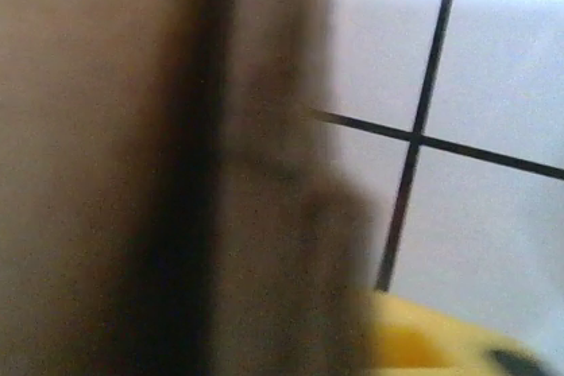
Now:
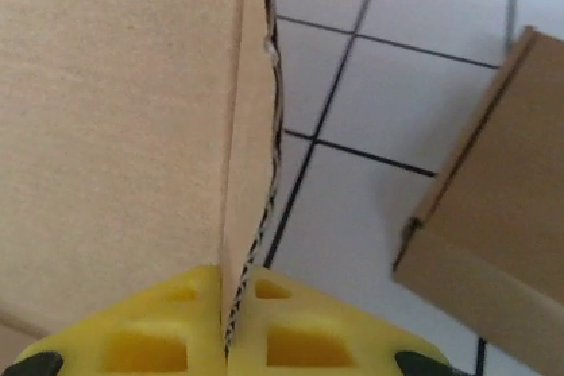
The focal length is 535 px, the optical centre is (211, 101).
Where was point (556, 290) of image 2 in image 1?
out of view
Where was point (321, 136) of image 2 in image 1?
[428, 131]
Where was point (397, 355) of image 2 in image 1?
on the gripper
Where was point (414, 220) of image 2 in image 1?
out of view
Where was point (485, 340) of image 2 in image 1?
out of view
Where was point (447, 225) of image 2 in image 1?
out of view
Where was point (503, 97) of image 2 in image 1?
out of view
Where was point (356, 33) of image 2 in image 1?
out of view
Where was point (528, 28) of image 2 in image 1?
out of view
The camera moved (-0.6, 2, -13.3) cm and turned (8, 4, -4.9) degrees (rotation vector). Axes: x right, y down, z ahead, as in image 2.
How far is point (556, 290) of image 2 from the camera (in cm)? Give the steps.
In image 1: out of view, so can't triangulate
Depth ≈ 19.6 cm
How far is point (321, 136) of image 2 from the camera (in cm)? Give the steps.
In image 1: (428, 131)
Lens distortion: small
Corrected for the turn = (428, 131) rotated by (-8, -4, 4.9) degrees = (383, 222)
Shift in y = 222 − 136 = 86 px
Pixels from centre = 222 − 101 = 121 px
Depth = (focal length × move down − pixels from centre × move ahead) ÷ shift = (535 × 2 − 121 × (-13.3)) ÷ 86 = (1070 − (-1609.3)) ÷ 86 = 2679.3 ÷ 86 = 31.2 cm
